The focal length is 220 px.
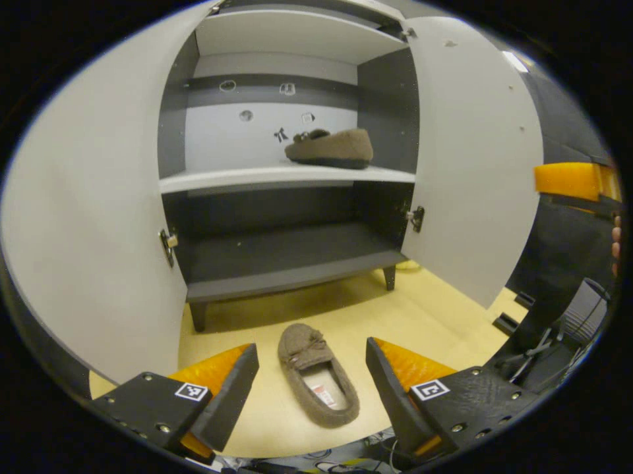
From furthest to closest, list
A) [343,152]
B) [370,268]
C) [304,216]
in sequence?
[304,216] > [370,268] > [343,152]

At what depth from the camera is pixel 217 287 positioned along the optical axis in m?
0.313

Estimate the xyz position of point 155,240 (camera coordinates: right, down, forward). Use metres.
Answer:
(-0.199, 0.005, 0.205)

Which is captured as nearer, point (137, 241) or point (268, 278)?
point (137, 241)

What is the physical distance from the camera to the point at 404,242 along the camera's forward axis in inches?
17.21

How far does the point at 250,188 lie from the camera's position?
19.48 inches

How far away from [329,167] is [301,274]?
219 mm

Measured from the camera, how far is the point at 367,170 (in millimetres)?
348

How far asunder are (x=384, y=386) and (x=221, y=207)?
0.521 m

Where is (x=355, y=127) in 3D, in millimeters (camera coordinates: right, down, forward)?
(117, -361, 525)

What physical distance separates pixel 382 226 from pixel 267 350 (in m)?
0.414

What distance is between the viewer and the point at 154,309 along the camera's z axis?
0.545 ft

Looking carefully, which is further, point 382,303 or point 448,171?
point 382,303

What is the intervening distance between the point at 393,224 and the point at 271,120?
0.421m

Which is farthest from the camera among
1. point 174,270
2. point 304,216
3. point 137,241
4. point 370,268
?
point 304,216

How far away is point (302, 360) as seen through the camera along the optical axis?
0.822ft

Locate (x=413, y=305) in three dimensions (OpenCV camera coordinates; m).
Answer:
(0.229, 0.180, 0.430)

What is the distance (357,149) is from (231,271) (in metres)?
0.327

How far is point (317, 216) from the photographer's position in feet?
1.929

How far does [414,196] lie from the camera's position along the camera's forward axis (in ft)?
1.309

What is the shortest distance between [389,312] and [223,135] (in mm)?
610

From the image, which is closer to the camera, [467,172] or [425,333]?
[467,172]

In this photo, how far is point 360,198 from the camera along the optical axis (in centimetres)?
58.0
